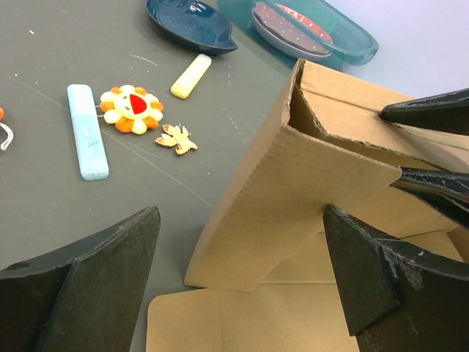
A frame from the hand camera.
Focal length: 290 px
Between the blue marker at (89, 138) and the image centre, which has the smaller pixel x-coordinate, the object or the centre?
(A) the object
(B) the centre
=> A
Suppose a robot labels objects in order along a horizontal pass, and the yellow marker at (191, 76) gets a later label than the blue marker at (89, 138). Did it start at the right or left?
(A) right
(B) left
=> B
